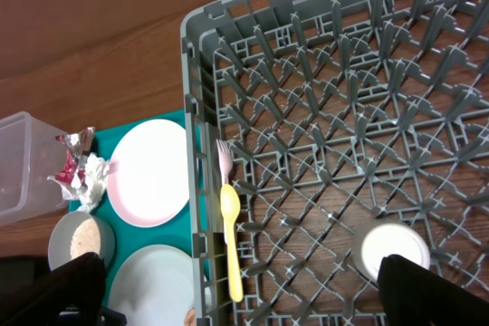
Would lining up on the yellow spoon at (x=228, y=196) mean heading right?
No.
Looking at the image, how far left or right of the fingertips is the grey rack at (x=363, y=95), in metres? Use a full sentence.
Measured sideways from the fingers, the position of the grey rack at (x=363, y=95) is 0.17 metres to the right.
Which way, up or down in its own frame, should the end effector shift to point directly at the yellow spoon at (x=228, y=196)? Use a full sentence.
For pointing at the yellow spoon at (x=228, y=196), the required vertical shift in gripper coordinates is down.
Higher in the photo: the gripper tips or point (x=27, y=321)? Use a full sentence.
In the photo, the gripper tips appear higher than point (x=27, y=321).
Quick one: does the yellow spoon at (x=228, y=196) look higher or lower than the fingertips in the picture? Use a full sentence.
In the picture, the yellow spoon at (x=228, y=196) appears higher than the fingertips.
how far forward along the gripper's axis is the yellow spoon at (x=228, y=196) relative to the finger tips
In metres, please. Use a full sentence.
Ignoring sideways offset, the yellow spoon at (x=228, y=196) is ahead of the fingertips along the gripper's axis by 0.27 metres.
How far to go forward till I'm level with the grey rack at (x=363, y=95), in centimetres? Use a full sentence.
The approach-axis offset between the TCP and the grey rack at (x=363, y=95) is 34 centimetres.
